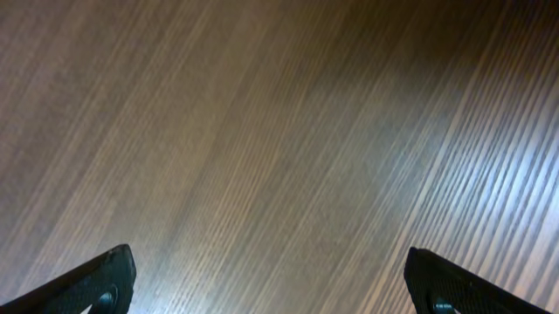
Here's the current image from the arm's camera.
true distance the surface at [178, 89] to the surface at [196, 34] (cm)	4.9
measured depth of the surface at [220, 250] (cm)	22.9
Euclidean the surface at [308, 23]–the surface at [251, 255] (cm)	20.0
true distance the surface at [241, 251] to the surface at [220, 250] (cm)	1.7
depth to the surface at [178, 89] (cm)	23.3
